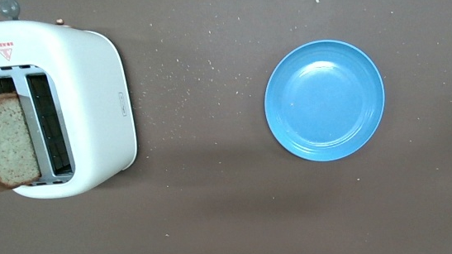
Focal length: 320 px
the blue plate depth (millimeters):
544
the slice @ column 19, row 170 depth (from camera) (millimeters):
385
the blue plate real width (millimeters):
195
true distance the toaster @ column 63, row 70 to the slice @ column 19, row 170 (millimeters):
131
